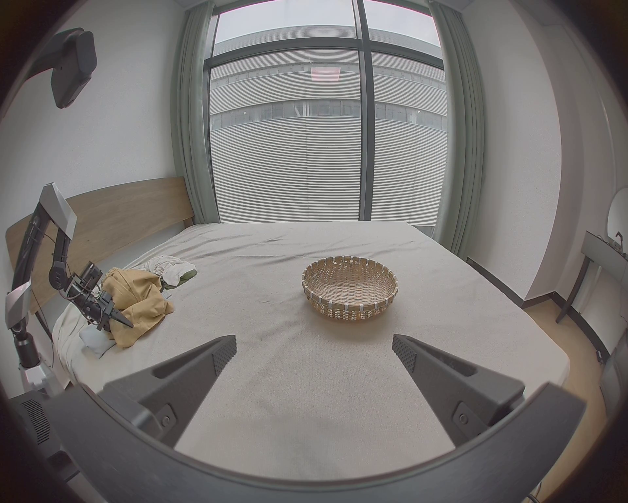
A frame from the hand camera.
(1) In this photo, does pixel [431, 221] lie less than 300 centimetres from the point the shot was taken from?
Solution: yes
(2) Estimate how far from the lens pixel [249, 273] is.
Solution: That's 64.9 centimetres.
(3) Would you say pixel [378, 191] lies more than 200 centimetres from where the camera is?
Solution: no
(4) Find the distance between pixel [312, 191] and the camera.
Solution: Maybe 143.9 centimetres.
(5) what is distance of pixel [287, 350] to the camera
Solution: The camera is 34.5 centimetres from pixel [287, 350].
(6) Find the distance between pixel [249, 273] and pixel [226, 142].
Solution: It comes to 135.5 centimetres.
